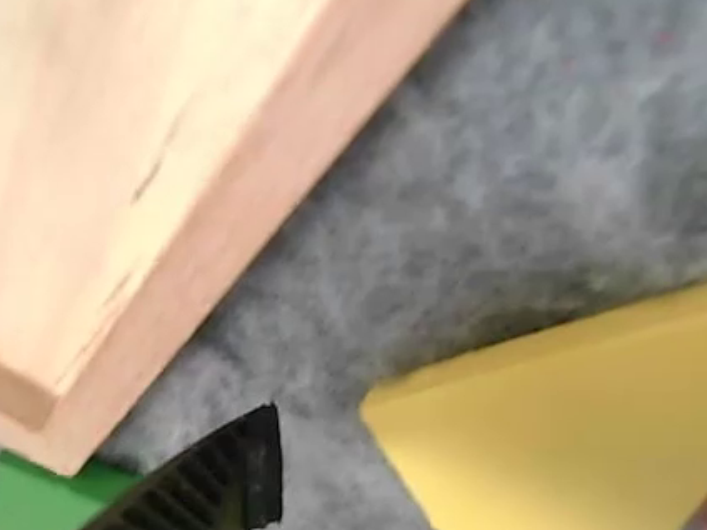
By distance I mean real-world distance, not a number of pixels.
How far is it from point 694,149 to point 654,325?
21 millimetres

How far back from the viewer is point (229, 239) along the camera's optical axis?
97mm

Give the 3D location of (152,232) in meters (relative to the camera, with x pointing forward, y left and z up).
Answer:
(0.107, 0.029, 0.005)

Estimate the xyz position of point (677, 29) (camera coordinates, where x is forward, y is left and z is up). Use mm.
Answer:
(80, -33, 24)

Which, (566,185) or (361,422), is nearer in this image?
(566,185)

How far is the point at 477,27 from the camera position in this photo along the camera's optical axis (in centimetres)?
8.3

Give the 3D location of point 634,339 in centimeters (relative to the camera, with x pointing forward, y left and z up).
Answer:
(9.2, -3.4, -0.9)

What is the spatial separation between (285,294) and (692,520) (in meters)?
0.071

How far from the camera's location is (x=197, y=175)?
3.93 inches

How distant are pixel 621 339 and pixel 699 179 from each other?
21 mm

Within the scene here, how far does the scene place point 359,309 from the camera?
0.112 m

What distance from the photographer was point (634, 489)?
0.106m

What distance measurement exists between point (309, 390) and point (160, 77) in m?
0.057

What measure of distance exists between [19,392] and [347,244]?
7.1cm

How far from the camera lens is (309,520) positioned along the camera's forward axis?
0.489ft

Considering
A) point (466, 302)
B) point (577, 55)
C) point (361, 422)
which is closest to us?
point (577, 55)

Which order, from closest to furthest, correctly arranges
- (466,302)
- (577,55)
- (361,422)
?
(577,55) → (466,302) → (361,422)

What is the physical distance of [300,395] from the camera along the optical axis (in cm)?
12.6

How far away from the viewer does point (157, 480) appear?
0.332ft

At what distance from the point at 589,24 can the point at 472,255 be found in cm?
3.3

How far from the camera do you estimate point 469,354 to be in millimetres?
109

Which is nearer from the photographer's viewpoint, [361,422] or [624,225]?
[624,225]

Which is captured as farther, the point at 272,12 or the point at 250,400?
the point at 250,400
